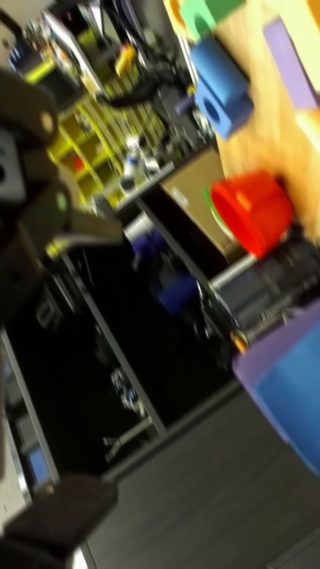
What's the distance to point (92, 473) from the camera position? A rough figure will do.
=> 132 centimetres
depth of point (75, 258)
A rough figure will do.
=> 170 centimetres
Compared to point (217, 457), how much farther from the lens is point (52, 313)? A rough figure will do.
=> 50 centimetres
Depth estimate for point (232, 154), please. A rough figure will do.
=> 76 centimetres
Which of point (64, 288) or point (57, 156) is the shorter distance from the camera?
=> Point (64, 288)
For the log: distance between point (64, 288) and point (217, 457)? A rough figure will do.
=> 86 centimetres
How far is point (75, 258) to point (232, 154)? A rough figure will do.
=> 105 centimetres
